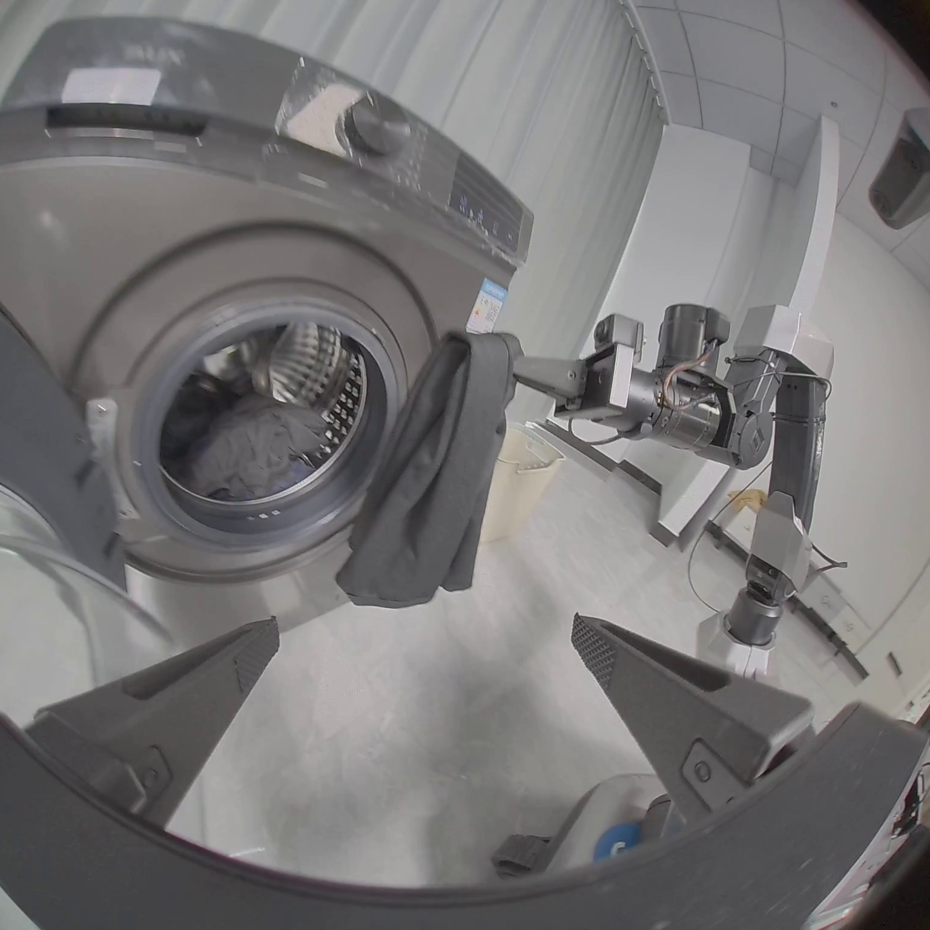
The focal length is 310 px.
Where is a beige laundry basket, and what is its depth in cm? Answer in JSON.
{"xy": [517, 485], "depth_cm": 92.7}
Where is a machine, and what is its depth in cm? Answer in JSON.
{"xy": [203, 211], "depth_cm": 16.0}
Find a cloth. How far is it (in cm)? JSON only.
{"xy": [421, 518], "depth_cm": 25.0}
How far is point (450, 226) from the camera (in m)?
0.297
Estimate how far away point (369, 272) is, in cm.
29.1
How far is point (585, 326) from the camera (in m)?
2.082
